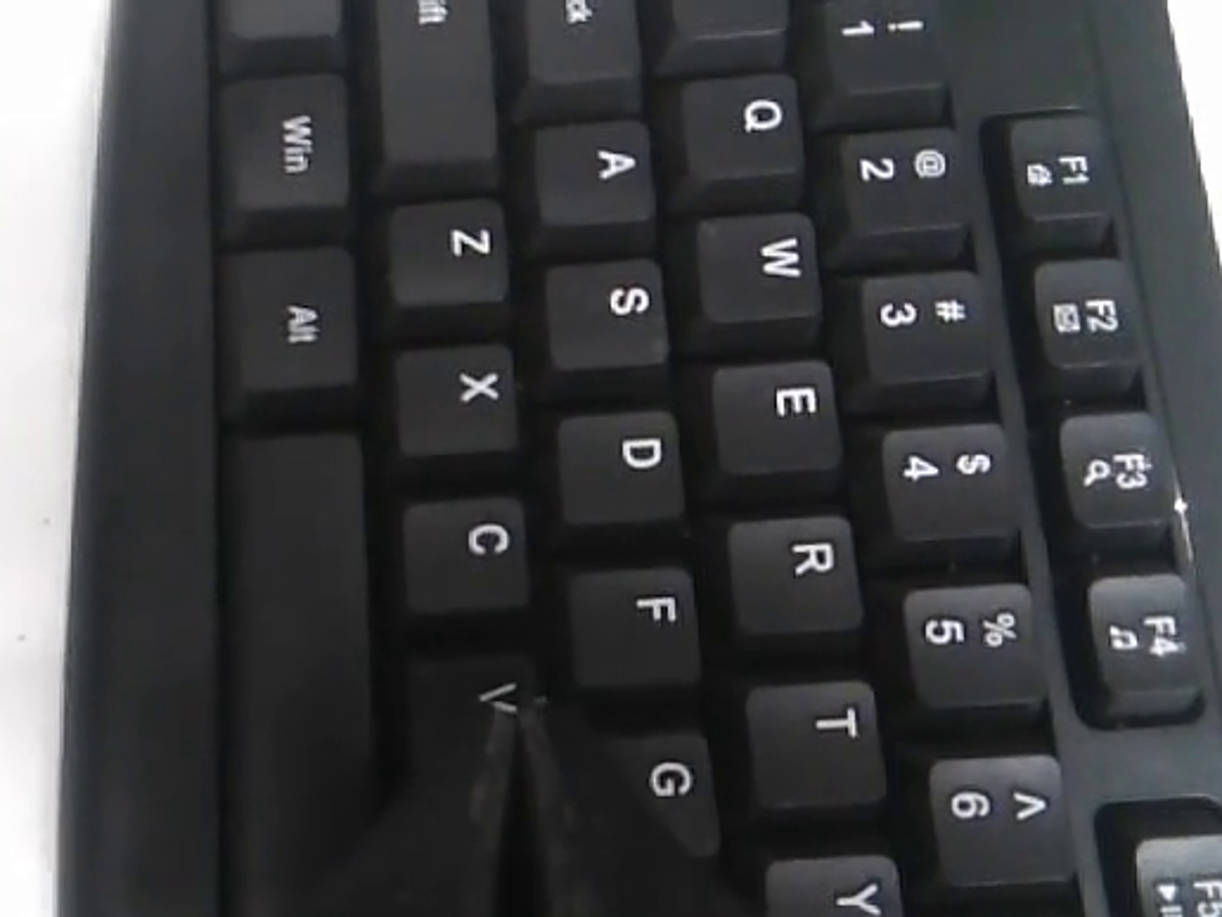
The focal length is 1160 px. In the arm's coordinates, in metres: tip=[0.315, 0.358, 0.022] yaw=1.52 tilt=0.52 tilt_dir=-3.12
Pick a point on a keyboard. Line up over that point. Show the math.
Keyboard: pixel (735, 377)
Spot straight below the gripper: (515, 842)
Error right in the image ≈ 0.025 m
Error up in the image ≈ 0.054 m
Image right, in the arm's axes = (cos(yaw), sin(yaw)) = (cos(1.52), sin(1.52)) = (0.051, 0.999)
Image up, in the arm's axes = (-sin(yaw), cos(yaw)) = (-0.999, 0.051)
Move = error right × image right + error up × image up = 0.025 × (0.051, 0.999) + 0.054 × (-0.999, 0.051) = (-0.053, 0.028) m
Goal = tip + move = (0.315, 0.358) + (-0.053, 0.028) = (0.262, 0.386) m
Distance to move = √((-0.053)² + 0.028²) = 0.060 m
Lined up before the move (within 0.02 m)? 0.060 ≥ 0.02, so no
